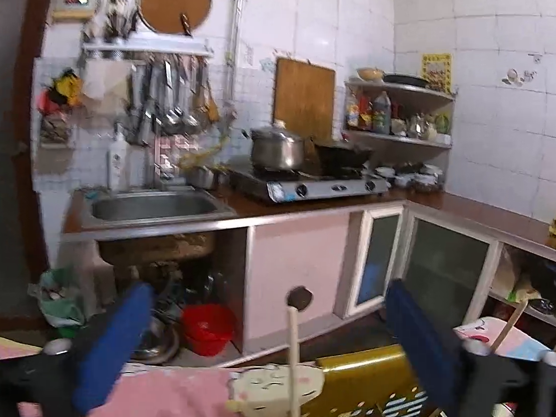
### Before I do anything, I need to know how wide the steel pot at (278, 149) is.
roughly 21.4 centimeters

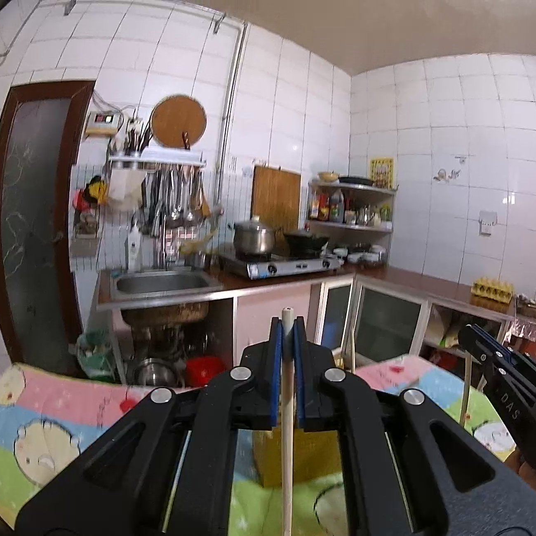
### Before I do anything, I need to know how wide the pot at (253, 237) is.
roughly 22.9 centimeters

